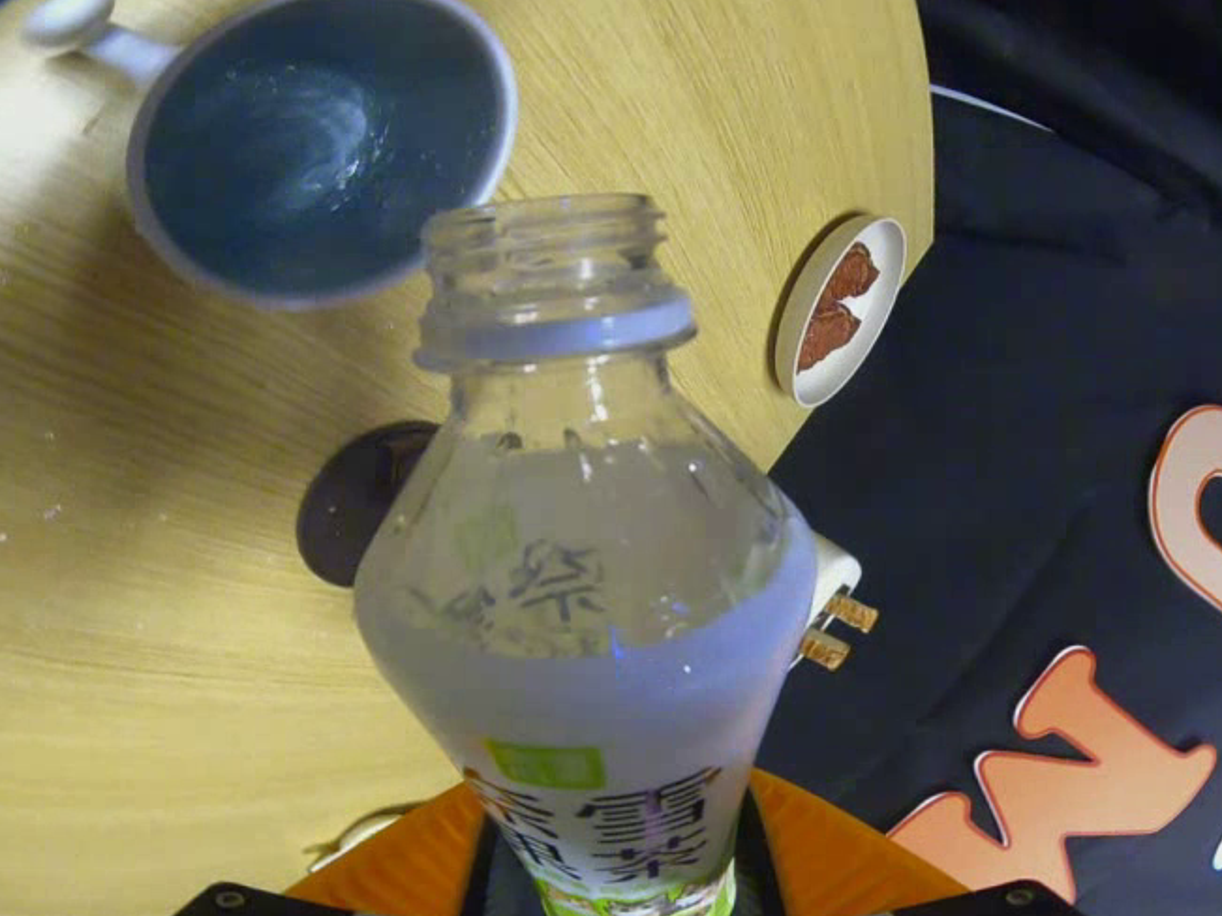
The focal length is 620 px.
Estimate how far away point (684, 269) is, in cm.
34.7
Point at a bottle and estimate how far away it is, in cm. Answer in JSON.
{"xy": [586, 571], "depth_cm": 6.8}
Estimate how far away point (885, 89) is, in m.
0.345
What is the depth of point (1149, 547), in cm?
47.7
